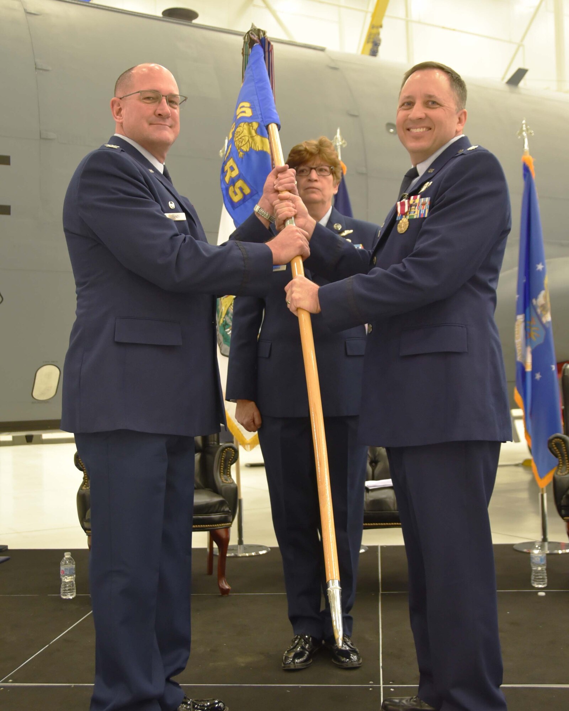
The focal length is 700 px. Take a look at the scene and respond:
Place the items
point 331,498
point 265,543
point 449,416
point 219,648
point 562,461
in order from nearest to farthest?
point 449,416 < point 331,498 < point 219,648 < point 562,461 < point 265,543

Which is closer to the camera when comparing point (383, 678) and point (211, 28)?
point (383, 678)

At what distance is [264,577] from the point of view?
3486 millimetres

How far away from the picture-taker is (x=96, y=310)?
1754 mm

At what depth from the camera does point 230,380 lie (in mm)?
2387

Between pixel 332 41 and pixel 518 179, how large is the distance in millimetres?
9985

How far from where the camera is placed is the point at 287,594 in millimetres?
2305

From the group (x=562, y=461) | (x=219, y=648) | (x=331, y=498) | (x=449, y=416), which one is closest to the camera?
(x=449, y=416)

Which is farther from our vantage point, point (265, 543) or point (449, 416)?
point (265, 543)

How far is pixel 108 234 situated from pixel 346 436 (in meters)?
1.04

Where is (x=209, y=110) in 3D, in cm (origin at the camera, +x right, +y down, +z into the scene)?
(-46, -151, 433)

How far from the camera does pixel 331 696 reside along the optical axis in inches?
80.4

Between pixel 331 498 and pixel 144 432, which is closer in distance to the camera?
pixel 144 432

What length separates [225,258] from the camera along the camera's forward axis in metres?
1.80

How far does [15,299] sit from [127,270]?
226 cm

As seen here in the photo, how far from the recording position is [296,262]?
2.04 metres

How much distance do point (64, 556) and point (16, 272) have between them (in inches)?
60.3

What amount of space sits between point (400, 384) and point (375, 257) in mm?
412

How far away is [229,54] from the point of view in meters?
4.55

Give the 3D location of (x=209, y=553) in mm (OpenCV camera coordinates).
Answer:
(-389, 1026, 3625)

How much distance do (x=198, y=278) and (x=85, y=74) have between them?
2.70 metres

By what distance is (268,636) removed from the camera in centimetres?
262

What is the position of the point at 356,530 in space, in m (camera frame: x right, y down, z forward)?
(0.24, 0.59, 2.37)
